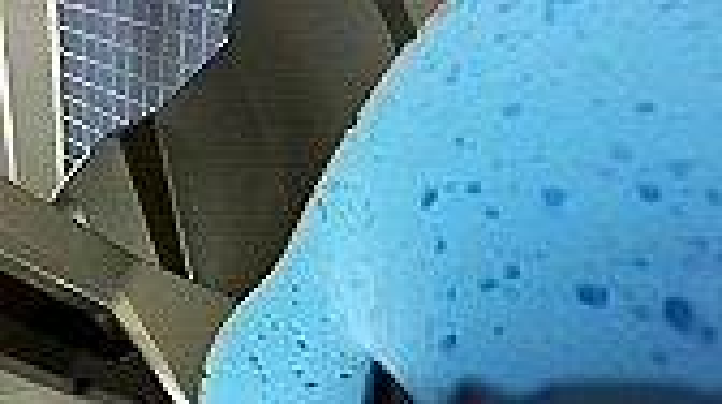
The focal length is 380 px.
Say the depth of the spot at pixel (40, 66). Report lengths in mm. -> 827mm
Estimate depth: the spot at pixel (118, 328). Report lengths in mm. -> 202mm
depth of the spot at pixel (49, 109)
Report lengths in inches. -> 34.0in
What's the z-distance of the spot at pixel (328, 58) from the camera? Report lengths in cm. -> 25.1cm
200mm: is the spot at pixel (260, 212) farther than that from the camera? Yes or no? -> Yes
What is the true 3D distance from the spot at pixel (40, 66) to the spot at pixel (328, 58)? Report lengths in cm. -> 91.1cm
